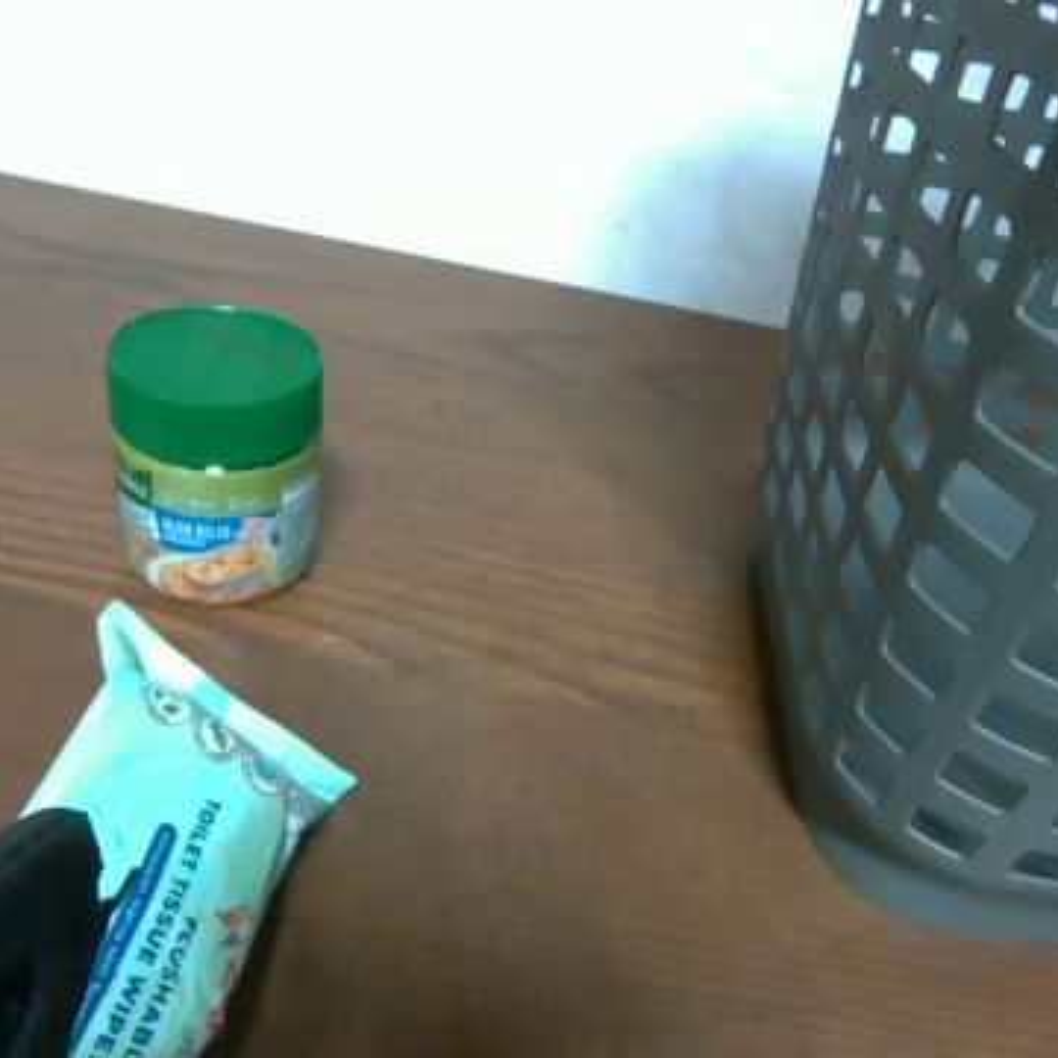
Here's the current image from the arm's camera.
- the small green-lidded jar at pixel (216, 365) major axis length (m): 0.100
- the small green-lidded jar at pixel (216, 365) aperture needed (m): 0.061
- depth reading for the teal wipes packet at pixel (201, 789) (m): 0.224
